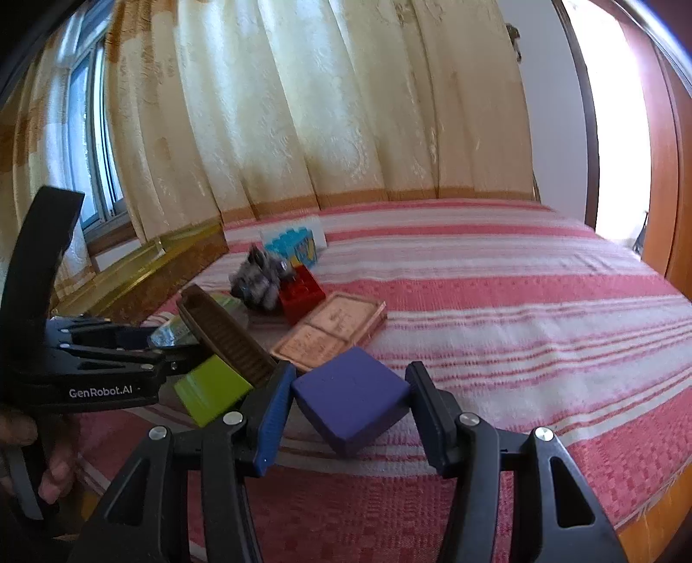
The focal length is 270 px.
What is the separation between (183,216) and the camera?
58.4 centimetres

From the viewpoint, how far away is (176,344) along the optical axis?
0.496 ft

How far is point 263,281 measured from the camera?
0.641 ft

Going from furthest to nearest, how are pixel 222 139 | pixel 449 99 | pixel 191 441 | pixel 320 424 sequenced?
pixel 222 139 > pixel 449 99 > pixel 320 424 > pixel 191 441

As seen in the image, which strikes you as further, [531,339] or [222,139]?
[222,139]

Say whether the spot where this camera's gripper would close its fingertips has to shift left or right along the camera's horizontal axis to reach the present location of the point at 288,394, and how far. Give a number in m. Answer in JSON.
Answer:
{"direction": "left", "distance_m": 0.026}

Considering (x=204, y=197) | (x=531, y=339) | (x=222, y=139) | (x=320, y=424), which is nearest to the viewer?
(x=320, y=424)

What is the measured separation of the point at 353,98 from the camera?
0.413m

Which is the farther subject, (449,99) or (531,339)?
(449,99)

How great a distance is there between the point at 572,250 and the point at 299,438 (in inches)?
14.57

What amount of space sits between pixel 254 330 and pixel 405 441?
0.460ft

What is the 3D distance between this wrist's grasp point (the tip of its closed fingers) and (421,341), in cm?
5.7

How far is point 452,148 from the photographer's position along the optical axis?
453 millimetres

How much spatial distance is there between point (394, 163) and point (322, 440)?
1.745 ft

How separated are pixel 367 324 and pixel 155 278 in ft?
0.867

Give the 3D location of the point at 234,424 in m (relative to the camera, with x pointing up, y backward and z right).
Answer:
(-0.039, -0.070, -0.036)

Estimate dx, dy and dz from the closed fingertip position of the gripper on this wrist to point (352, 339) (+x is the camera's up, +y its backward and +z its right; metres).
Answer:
(0.013, -0.021, 0.001)

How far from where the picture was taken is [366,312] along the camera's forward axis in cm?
17.0

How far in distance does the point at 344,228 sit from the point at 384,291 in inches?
8.54

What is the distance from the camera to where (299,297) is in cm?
19.0

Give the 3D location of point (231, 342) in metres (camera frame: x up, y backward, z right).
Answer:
(-0.025, -0.142, -0.068)

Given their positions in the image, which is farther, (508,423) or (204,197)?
(204,197)

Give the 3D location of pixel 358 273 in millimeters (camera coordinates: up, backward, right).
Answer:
(24, -258, 9)

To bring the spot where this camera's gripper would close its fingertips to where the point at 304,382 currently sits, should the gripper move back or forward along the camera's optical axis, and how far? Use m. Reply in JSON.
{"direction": "back", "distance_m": 0.022}

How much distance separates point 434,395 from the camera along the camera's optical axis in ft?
0.288

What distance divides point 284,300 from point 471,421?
14.9cm

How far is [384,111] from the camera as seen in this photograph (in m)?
0.437
